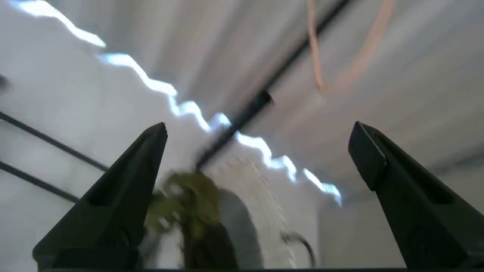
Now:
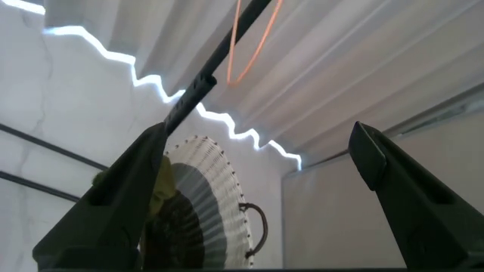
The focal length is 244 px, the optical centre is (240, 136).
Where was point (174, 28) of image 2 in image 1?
[216, 57]
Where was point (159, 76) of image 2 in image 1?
[197, 106]
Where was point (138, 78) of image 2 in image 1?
[177, 104]
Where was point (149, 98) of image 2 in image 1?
[189, 126]
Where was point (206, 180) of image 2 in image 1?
[245, 205]
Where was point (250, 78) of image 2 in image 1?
[288, 106]
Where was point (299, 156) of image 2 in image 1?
[336, 190]
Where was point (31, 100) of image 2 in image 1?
[84, 122]
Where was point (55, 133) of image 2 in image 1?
[102, 153]
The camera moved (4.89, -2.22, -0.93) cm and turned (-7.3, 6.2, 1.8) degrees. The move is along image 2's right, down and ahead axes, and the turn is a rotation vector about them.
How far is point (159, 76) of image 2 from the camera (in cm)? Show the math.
In image 1: (197, 106)
Lens distortion: small
Without the rotation = (197, 106) rotated by (7.3, -6.2, -1.8) degrees = (166, 74)
Shift in x = 166 - 159 = 7 px, too small to triangulate
Estimated depth ~ 126.8 cm
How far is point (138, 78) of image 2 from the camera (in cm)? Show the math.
In image 1: (177, 104)
Lens distortion: small
Without the rotation = (177, 104) rotated by (7.3, -6.2, -1.8) degrees = (144, 72)
Shift in x = 144 - 138 = 6 px, too small to triangulate
Estimated depth ~ 122.4 cm
